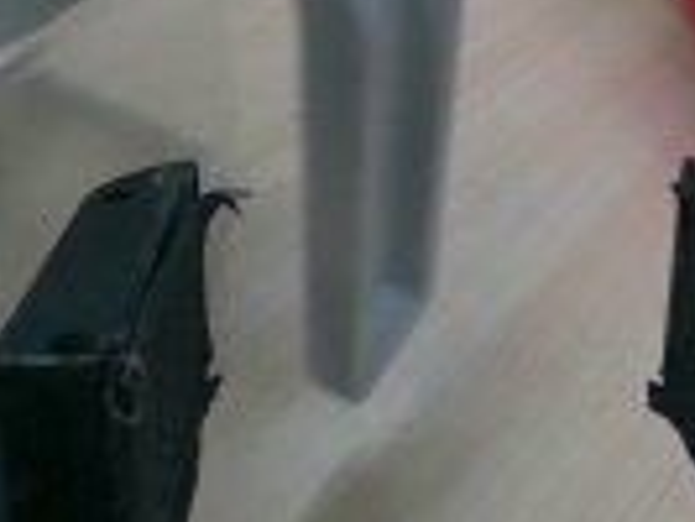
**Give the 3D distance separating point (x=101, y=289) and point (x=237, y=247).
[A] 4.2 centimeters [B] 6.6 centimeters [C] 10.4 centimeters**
[C]

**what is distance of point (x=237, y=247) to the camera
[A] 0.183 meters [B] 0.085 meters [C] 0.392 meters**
[A]

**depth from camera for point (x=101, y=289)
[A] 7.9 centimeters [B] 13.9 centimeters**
[A]

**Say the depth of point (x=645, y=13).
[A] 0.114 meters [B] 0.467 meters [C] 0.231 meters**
[C]

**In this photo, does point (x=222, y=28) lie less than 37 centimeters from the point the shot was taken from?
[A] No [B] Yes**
[B]

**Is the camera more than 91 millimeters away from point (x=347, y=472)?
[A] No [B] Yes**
[B]

